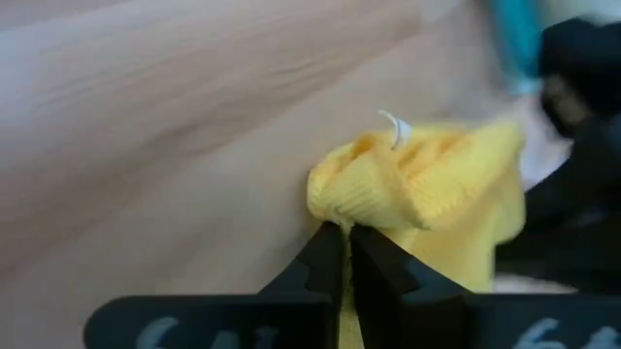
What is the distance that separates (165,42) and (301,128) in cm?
5.0

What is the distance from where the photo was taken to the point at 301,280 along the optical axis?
0.207 feet

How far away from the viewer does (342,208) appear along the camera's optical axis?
0.344 ft

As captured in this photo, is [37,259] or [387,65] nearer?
[37,259]

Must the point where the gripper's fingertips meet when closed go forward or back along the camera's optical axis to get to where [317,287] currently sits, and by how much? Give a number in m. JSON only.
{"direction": "back", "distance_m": 0.049}

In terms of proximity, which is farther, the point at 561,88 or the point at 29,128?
the point at 561,88

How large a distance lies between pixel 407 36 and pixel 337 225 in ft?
0.364

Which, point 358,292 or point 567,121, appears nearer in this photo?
point 358,292

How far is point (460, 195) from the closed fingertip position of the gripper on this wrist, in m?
0.045

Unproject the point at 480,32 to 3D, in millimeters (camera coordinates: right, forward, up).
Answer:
(114, 211, 99)

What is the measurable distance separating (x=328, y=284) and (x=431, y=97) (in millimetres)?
141

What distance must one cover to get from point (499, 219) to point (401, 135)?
54 mm

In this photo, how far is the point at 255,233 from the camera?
4.02 inches

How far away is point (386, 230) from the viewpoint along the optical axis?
0.106 m

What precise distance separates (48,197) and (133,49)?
0.041 m

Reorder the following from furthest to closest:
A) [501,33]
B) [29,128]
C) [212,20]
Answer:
[501,33]
[212,20]
[29,128]

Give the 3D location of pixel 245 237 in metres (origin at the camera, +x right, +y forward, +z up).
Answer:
(-0.021, 0.100, -0.019)

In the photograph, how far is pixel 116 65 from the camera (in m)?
0.078

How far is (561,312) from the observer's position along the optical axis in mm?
35

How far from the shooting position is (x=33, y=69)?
0.068 meters

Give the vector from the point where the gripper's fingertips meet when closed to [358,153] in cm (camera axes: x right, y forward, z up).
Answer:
(0.7, 0.9, 2.8)

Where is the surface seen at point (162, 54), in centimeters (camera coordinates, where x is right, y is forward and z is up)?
(-4.1, 8.5, 3.4)

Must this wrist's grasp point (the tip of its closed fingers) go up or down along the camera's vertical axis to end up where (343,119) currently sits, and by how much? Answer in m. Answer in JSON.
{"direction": "up", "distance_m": 0.043}

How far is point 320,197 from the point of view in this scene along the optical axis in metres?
0.108

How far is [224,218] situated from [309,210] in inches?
1.28

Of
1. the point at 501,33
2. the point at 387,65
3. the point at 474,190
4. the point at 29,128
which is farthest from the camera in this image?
the point at 501,33

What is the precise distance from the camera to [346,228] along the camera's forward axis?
0.315 ft
